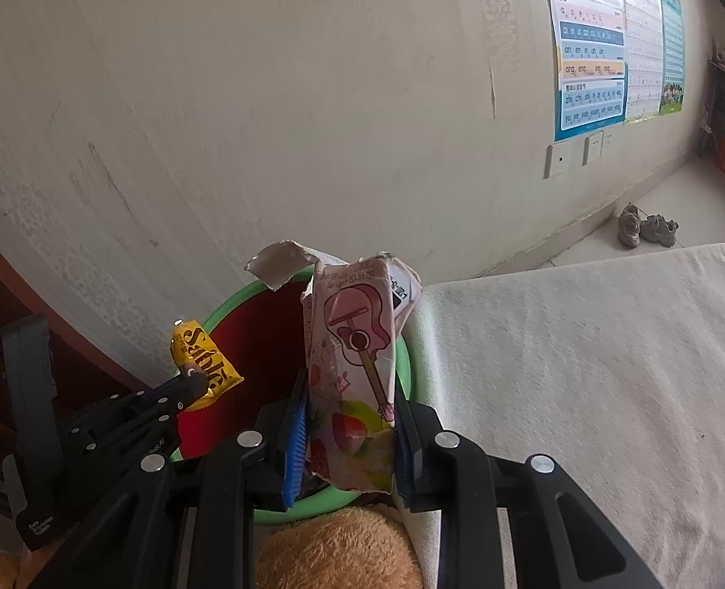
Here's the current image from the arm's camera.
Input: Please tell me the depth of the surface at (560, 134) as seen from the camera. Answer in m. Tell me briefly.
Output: 0.557 m or so.
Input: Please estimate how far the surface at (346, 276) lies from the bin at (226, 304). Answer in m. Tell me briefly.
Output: About 0.272 m apart.
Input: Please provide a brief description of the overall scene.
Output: A black gripper holds a crumpled pink package above a round container with a green rim and a red interior, and a yellow wrapper is visible to the left. A pale fabric-covered surface extends to the right, beside a light-coloured wall with scuff marks. Educational posters hang on the wall, and a pair of shoes rests on the tiled floor in the background.
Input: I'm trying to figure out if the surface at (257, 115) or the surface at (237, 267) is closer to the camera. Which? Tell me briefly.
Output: The surface at (257, 115), I think.
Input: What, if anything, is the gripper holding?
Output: The gripper is holding a crumpled pink package with a guitar printed on it.
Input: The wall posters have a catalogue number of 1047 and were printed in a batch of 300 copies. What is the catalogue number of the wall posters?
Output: Catalogue number 1047.
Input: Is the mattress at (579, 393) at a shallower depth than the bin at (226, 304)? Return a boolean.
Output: True
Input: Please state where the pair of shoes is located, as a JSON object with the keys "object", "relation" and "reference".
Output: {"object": "pair of shoes", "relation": "on", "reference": "floor"}
